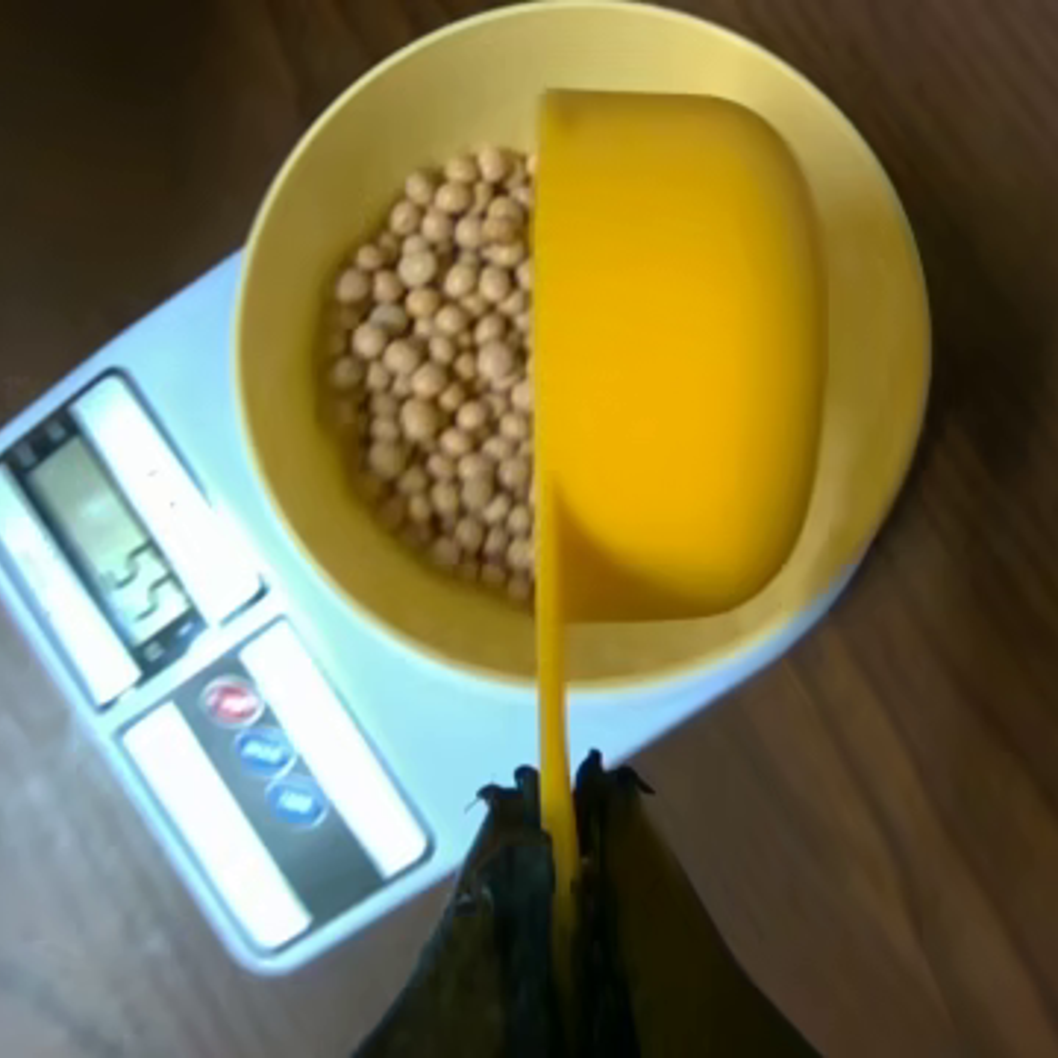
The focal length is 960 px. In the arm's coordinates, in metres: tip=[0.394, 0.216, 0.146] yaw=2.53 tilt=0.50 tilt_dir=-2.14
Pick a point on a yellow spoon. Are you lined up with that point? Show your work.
Yellow spoon: at (680, 312)
Going straight down, the gripper lands at: (553, 715)
Gap right in the picture ≈ 0.014 m
Gap up in the picture ≈ 0.056 m
Picture right, in the arm's axes = (cos(yaw), sin(yaw)) = (cos(2.53), sin(2.53)) = (-0.819, 0.574)
Picture up, in the arm's axes = (-sin(yaw), cos(yaw)) = (-0.574, -0.819)
Move = gap right · picture right + gap up · picture up = 0.014 · (-0.819, 0.574) + 0.056 · (-0.574, -0.819) = (-0.044, -0.038) m
Goal = tip + move = (0.394, 0.216) + (-0.044, -0.038) = (0.350, 0.178) m
Distance to move = √((-0.044)² + (-0.038)²) = 0.058 m
Lined up (within 0.02 m)? 0.058 ≥ 0.02, so no
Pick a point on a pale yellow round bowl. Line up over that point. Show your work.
Pale yellow round bowl: at (445, 101)
Going straight down, the gripper lands at: (553, 715)
Gap right in the picture ≈ -0.019 m
Gap up in the picture ≈ 0.117 m
Picture right, in the arm's axes = (cos(yaw), sin(yaw)) = (cos(2.53), sin(2.53)) = (-0.819, 0.574)
Picture up, in the arm's axes = (-sin(yaw), cos(yaw)) = (-0.574, -0.819)
Move = gap right · picture right + gap up · picture up = -0.019 · (-0.819, 0.574) + 0.117 · (-0.574, -0.819) = (-0.052, -0.107) m
Goal = tip + move = (0.394, 0.216) + (-0.052, -0.107) = (0.342, 0.109) m
Distance to move = √((-0.052)² + (-0.107)²) = 0.119 m
Already lined up (within 0.02 m)? 0.119 ≥ 0.02, so no
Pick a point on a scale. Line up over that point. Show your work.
Scale: at (301, 745)
Going straight down, the gripper lands at: (553, 715)
Gap right in the picture ≈ -0.060 m
Gap up in the picture ≈ -0.008 m
Picture right, in the arm's axes = (cos(yaw), sin(yaw)) = (cos(2.53), sin(2.53)) = (-0.819, 0.574)
Picture up, in the arm's axes = (-sin(yaw), cos(yaw)) = (-0.574, -0.819)
Move = gap right · picture right + gap up · picture up = -0.060 · (-0.819, 0.574) + (-0.008) · (-0.574, -0.819) = (0.054, -0.028) m
Goal = tip + move = (0.394, 0.216) + (0.054, -0.028) = (0.448, 0.188) m
Distance to move = √(0.054² + (-0.028)²) = 0.061 m
Already lined up (within 0.02 m)? 0.061 ≥ 0.02, so no
